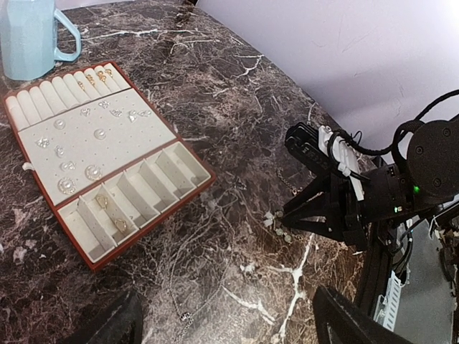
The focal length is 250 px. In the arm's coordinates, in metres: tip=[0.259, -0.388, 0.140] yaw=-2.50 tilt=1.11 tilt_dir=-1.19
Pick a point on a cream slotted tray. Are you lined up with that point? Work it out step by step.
Cream slotted tray: pixel (115, 171)
Spot straight below the gripper: (160, 314)
Offset right in the image ≈ -0.060 m
Offset up in the image ≈ 0.116 m
Image right, in the arm's axes = (cos(yaw), sin(yaw)) = (cos(-2.50), sin(-2.50)) = (-0.801, -0.598)
Image up, in the arm's axes = (-sin(yaw), cos(yaw)) = (0.598, -0.801)
Move = offset right · image right + offset up · image up = -0.060 · (-0.801, -0.598) + 0.116 · (0.598, -0.801) = (0.117, -0.057) m
Goal = tip + move = (0.259, -0.388) + (0.117, -0.057) = (0.376, -0.445) m
Distance to move = √(0.117² + (-0.057)²) = 0.130 m
Lined up (within 0.02 m)? 0.130 ≥ 0.02, so no
